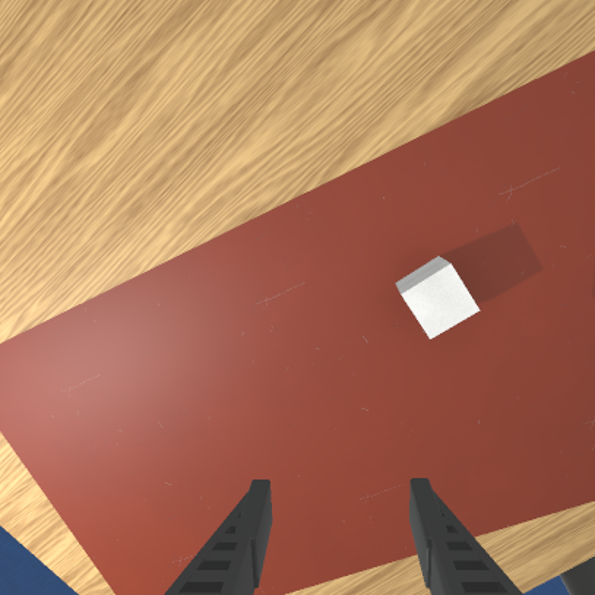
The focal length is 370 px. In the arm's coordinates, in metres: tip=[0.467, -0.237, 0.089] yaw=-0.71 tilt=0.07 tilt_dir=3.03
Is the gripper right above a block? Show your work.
Block: at (437, 297)
Spot straight below the gripper: (347, 370)
Error right in the image ≈ 0.049 m
Error up in the image ≈ 0.055 m
Image right, in the arm's axes = (cos(yaw), sin(yaw)) = (cos(-0.71), sin(-0.71)) = (0.758, -0.652)
Image up, in the arm's axes = (-sin(yaw), cos(yaw)) = (0.652, 0.758)
Move = error right · image right + error up · image up = 0.049 · (0.758, -0.652) + 0.055 · (0.652, 0.758) = (0.073, 0.010) m
Goal = tip + move = (0.467, -0.237) + (0.073, 0.010) = (0.540, -0.227) m
Distance to move = √(0.073² + 0.010²) = 0.074 m
Lined up (within 0.02 m)? 0.074 ≥ 0.02, so no
